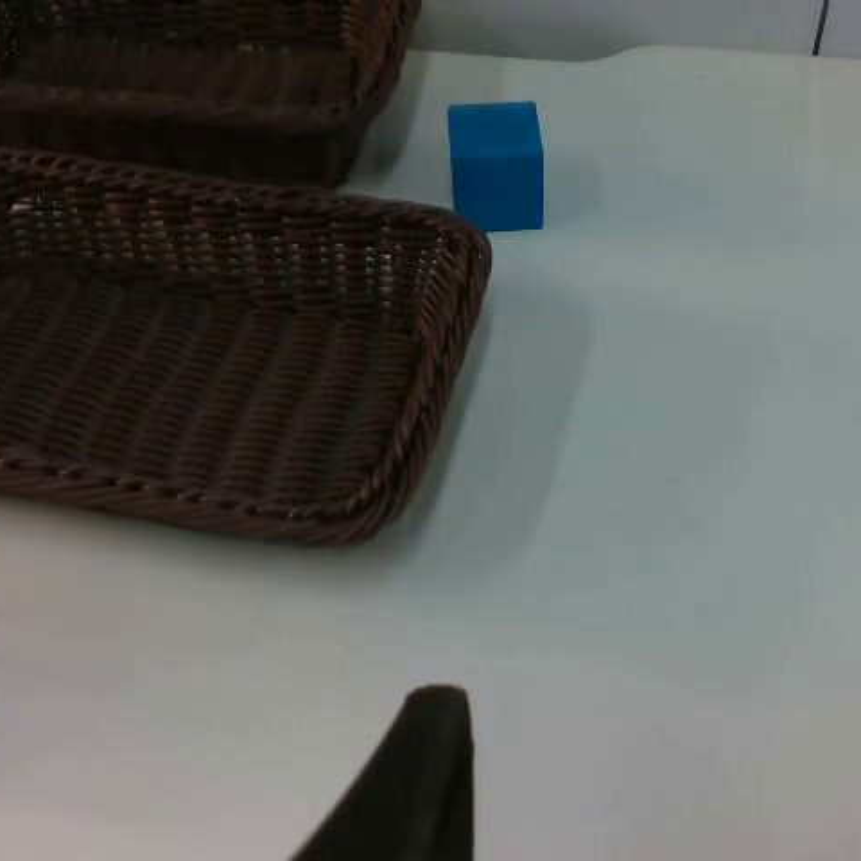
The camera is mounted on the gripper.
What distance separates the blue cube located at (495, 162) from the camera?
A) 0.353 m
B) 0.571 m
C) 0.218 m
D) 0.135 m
B) 0.571 m
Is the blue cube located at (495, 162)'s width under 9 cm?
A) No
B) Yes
B) Yes
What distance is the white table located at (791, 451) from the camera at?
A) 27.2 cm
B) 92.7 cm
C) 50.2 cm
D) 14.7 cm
C) 50.2 cm
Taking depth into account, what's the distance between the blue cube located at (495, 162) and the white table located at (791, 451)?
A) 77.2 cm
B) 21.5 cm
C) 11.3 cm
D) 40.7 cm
B) 21.5 cm
